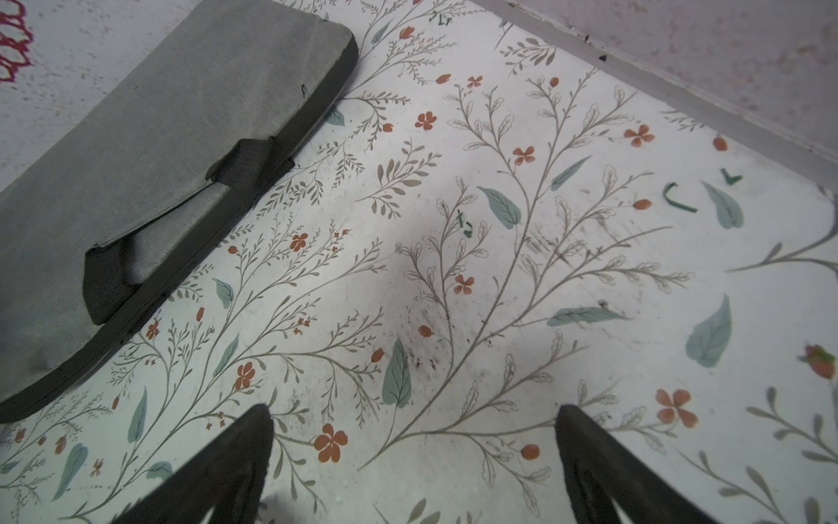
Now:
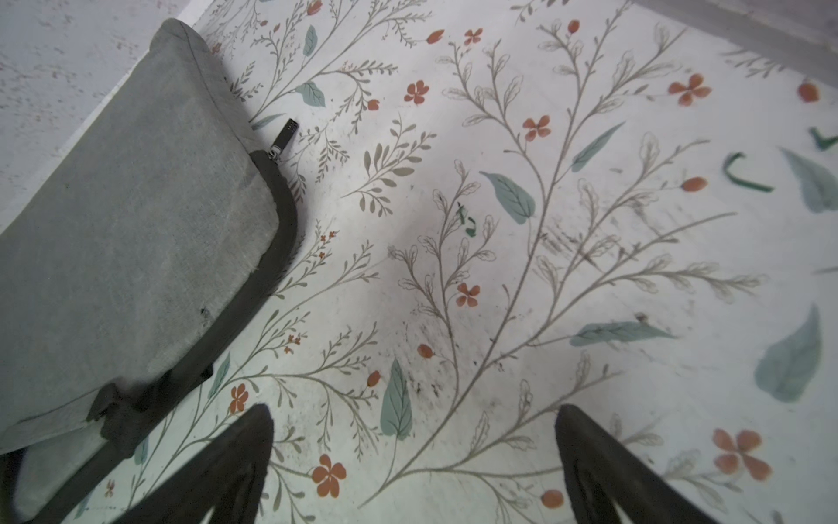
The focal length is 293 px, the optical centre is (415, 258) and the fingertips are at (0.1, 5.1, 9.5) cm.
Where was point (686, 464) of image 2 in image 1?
[636, 418]
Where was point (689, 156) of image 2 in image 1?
[639, 183]
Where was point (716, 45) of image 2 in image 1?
[657, 105]
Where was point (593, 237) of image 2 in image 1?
[567, 241]
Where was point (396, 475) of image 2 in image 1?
[394, 439]
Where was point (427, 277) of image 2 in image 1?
[429, 269]
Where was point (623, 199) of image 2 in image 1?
[589, 213]
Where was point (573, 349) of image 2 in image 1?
[549, 329]
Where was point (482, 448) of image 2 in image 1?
[472, 412]
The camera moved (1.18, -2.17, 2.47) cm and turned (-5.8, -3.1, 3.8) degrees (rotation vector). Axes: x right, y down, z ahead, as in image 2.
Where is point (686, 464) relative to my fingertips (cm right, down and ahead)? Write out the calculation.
Same point in image 1: (636, 418)
Lens distortion: small
With the camera's turn undone = (636, 418) rotated by (5.8, 3.1, -3.8) degrees = (660, 372)
Disparity in y = 372 − 464 = -92 px
Pixels from centre = 372 − 258 = 114 px
Depth = (focal length × move down − pixels from centre × move ahead) / disparity = (293 × (-2.17) − 114 × 2.47) / (-92) = (-635.81 − 281.58) / (-92) = -917.39 / (-92) = 10.0 cm
Right of the camera ≈ 9.3 cm
Down from the camera ≈ 6.6 cm
Offset = (right, down, depth) − fingertips = (9.3, 6.6, 10.0) − (0.1, 5.1, 9.5) = (9.2, 1.5, 0.5) cm
Is that point where the fingertips would close? no
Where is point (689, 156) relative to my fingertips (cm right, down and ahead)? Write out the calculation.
Same point in image 1: (639, 183)
Lens distortion: small
With the camera's turn undone = (639, 183) rotated by (5.8, 3.1, -3.8) degrees = (667, 130)
Disparity in y = 130 − 156 = -26 px
Pixels from centre = 130 − 258 = -128 px
Depth = (focal length × move down − pixels from centre × move ahead) / disparity = (293 × (-2.17) − (-128) × 2.47) / (-26) = (-635.81 − (-316.16)) / (-26) = -319.65 / (-26) = 12.3 cm
Right of the camera ≈ 11.6 cm
Down from the camera ≈ -4.0 cm
Offset = (right, down, depth) − fingertips = (11.6, -4.0, 12.3) − (0.1, 5.1, 9.5) = (11.5, -9.1, 2.8) cm
Is that point where the fingertips would close? no
